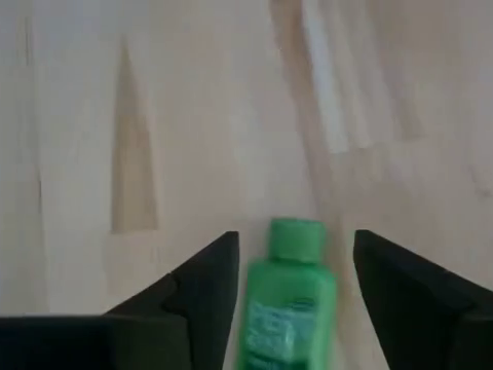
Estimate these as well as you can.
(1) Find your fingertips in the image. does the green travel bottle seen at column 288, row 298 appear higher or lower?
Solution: Lower
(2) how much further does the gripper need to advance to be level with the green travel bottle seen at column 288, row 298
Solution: 0.007 meters
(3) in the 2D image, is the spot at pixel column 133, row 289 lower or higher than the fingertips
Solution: Lower
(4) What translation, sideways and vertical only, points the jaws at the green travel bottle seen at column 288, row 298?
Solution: Left by 0.004 meters, down by 0.028 meters
